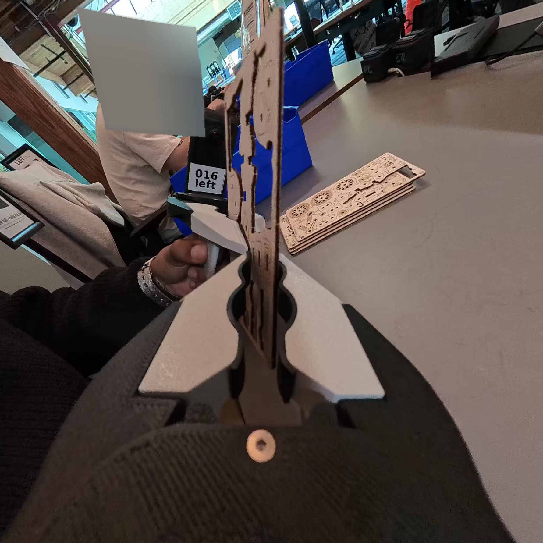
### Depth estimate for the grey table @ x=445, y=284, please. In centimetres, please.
20.7 centimeters.

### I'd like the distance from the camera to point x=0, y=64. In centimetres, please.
116.5 centimeters.

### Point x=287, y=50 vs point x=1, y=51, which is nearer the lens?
Point x=1, y=51.

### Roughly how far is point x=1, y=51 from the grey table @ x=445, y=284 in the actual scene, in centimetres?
206.2 centimeters.

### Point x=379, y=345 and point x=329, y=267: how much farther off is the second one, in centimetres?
20.6 centimeters.

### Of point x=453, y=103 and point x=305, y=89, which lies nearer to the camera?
Point x=453, y=103.

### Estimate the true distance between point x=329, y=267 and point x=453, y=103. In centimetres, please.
33.7 centimeters.

